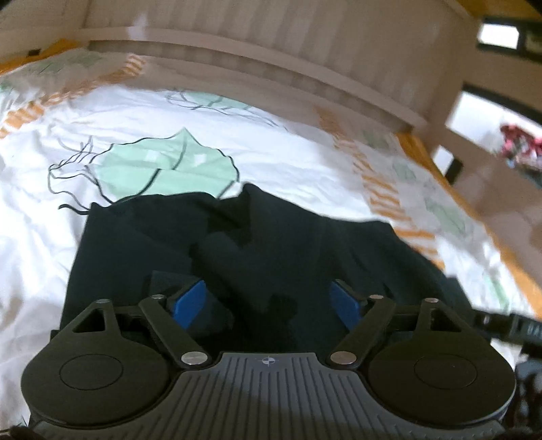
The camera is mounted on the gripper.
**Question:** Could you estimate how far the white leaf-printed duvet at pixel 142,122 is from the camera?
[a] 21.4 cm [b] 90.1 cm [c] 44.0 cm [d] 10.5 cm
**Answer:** [c]

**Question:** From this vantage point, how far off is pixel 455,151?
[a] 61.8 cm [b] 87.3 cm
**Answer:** [b]

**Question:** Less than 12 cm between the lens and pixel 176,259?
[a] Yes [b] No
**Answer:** [b]

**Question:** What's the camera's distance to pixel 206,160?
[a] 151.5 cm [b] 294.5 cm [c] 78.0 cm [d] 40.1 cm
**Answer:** [d]

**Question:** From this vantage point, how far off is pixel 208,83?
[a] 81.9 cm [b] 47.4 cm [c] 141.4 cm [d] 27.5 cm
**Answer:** [a]

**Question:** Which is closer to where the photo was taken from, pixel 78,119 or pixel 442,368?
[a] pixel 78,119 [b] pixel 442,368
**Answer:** [b]

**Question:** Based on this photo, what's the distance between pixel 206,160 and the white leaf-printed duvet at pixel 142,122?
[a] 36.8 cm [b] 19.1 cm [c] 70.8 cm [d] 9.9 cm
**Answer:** [b]

